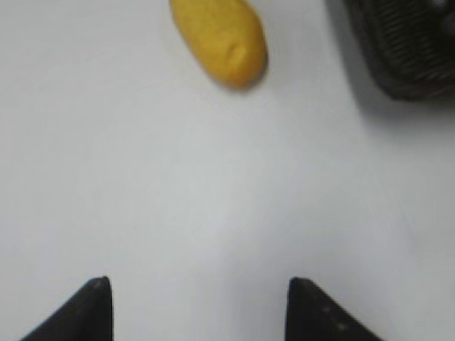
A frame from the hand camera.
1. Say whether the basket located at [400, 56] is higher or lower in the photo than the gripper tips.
higher
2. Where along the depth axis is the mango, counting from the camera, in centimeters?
33.4
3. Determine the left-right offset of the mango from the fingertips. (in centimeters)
right: 2.0
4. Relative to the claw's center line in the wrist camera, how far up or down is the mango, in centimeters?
up: 6.3
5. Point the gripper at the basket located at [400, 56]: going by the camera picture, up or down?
up
